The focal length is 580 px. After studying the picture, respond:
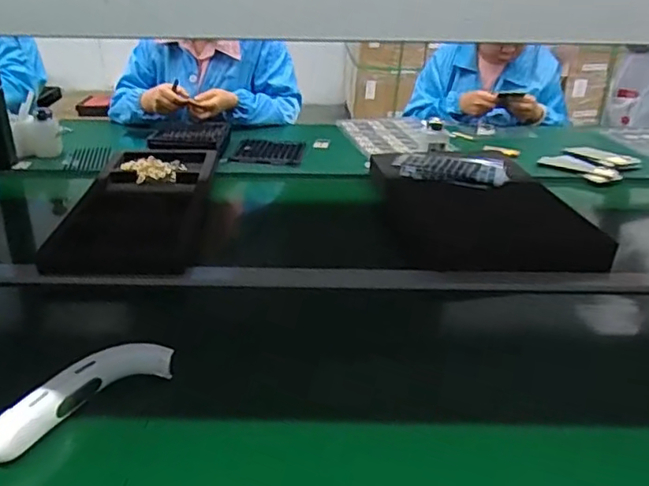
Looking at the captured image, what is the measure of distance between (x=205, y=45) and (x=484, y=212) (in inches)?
34.25

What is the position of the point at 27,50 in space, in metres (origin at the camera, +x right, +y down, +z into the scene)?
(-0.824, -0.537, 1.560)

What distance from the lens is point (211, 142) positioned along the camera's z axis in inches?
51.76

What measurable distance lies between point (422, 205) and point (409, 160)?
3.87 inches

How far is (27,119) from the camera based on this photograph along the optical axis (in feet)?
4.211

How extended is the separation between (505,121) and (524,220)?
69.2cm

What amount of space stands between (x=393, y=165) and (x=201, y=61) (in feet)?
2.217

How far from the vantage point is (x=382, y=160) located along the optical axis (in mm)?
1248

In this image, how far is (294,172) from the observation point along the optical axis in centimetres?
126.7

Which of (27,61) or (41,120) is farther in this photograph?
(27,61)

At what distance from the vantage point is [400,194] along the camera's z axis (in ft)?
3.999

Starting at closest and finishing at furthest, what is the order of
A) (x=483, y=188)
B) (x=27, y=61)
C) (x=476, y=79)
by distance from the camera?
(x=483, y=188) < (x=27, y=61) < (x=476, y=79)

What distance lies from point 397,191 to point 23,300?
0.912 m

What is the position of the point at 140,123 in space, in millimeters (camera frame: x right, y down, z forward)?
(-494, -322, 1529)

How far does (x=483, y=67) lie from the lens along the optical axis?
5.833 feet

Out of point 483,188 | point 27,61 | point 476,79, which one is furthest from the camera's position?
point 476,79

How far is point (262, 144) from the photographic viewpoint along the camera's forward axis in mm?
1433

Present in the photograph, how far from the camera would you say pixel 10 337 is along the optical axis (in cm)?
139.0

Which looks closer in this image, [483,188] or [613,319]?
[483,188]

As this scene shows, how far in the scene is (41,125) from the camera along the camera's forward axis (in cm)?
124.8

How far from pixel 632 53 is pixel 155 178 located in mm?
1555

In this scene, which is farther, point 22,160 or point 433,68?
point 433,68

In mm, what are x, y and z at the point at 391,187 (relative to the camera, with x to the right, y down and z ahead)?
(137, -114, 1208)
